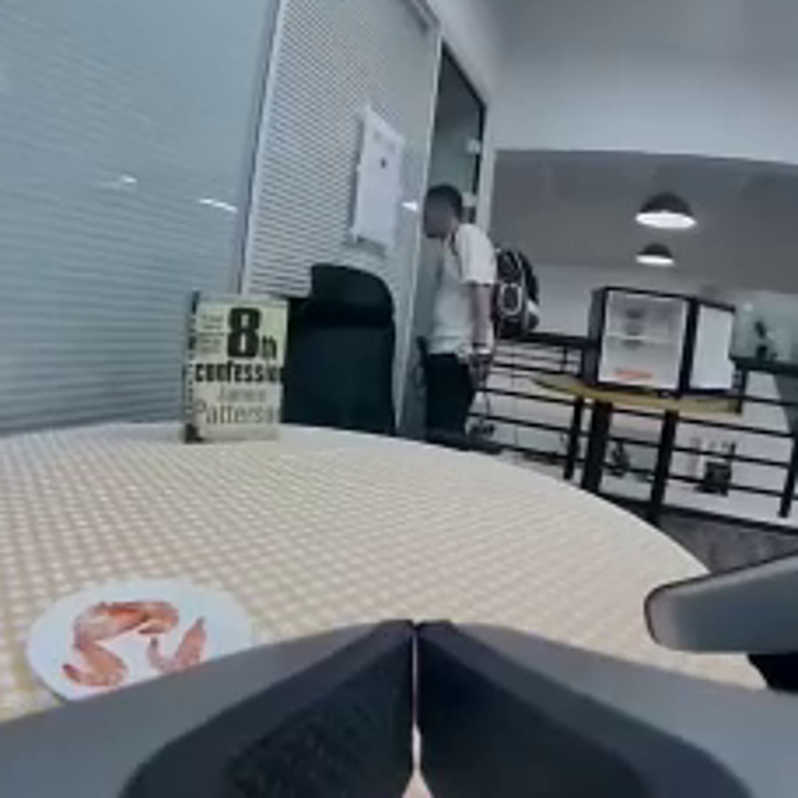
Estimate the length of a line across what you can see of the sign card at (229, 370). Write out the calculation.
True size ≈ 16.1 cm
Edges: (188, 368), (282, 373)
Apparent size = sqrt((282 - 188)^2 + (373 - 368)^2) = 94 px
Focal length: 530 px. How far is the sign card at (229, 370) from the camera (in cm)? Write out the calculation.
Distance = focal length * true size / apparent size = 530 * 16.1 / 94 = 90.8 cm
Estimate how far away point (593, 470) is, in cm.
261.4
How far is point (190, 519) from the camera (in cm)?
54.9
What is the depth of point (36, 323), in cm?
84.1
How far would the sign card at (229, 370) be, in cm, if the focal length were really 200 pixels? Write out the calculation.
Distance = focal length * true size / apparent size = 200 * 16.1 / 94 = 34.3 cm
